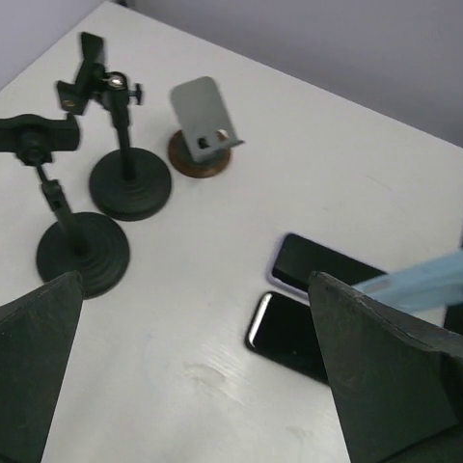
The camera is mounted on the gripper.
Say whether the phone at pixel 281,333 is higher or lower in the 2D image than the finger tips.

In the 2D image, the phone at pixel 281,333 appears lower than the finger tips.

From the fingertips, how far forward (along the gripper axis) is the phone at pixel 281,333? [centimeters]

Estimated 10.7 centimeters.

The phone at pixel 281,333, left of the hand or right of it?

Right, that's it.

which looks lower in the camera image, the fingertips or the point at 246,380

In the camera image, the point at 246,380 appears lower than the fingertips.

